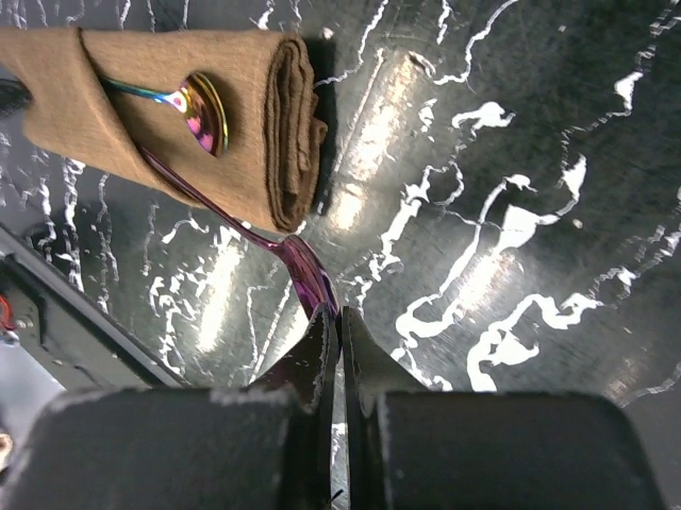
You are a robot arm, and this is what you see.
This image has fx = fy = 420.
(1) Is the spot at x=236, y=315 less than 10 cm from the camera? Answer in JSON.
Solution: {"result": false}
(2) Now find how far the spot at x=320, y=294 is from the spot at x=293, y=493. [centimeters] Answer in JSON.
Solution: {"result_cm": 9.9}
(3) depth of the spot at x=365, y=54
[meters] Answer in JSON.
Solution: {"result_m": 0.184}
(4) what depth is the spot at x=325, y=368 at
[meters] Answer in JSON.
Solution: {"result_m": 0.089}
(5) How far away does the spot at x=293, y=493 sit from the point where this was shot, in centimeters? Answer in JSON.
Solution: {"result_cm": 4.7}
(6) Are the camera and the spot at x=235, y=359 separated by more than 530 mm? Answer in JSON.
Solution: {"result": false}
